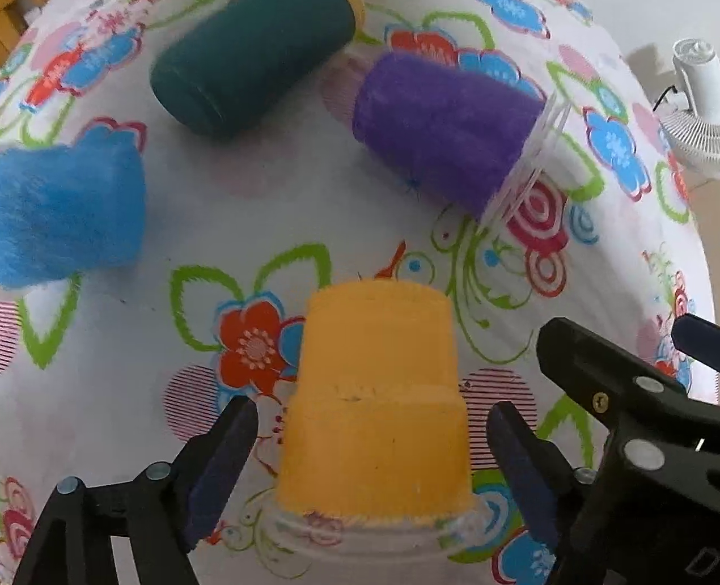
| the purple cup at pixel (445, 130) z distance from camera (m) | 0.120 |
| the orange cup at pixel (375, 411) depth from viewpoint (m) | 0.098 |
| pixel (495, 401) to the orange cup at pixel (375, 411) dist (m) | 0.088 |
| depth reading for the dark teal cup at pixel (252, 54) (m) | 0.124 |
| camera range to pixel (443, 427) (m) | 0.098 |
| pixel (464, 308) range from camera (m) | 0.163 |
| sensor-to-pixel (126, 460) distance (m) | 0.126 |
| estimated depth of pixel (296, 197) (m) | 0.162 |
